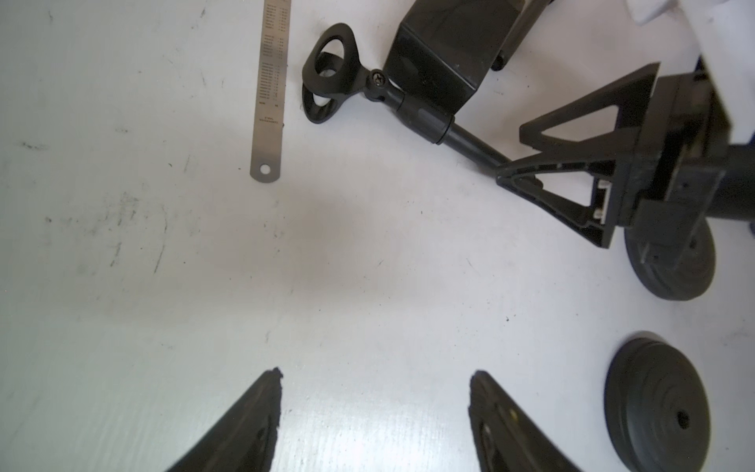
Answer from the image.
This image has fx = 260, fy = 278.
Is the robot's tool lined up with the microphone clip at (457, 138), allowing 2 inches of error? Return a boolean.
false
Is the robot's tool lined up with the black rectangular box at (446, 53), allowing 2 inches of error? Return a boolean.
false
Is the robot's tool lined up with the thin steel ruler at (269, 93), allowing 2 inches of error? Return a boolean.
false
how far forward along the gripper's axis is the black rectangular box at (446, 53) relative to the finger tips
15.7 centimetres.
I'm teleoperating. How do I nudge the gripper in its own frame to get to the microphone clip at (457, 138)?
It's 6.5 centimetres right, 5.8 centimetres up and 15.9 centimetres forward in the gripper's frame.
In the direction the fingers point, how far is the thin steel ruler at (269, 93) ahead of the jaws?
About 15.2 centimetres along the axis.
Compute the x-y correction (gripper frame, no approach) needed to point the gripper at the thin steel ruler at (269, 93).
Go 7.8 centimetres left and 8.8 centimetres up.
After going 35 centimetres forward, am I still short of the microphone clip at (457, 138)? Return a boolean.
false
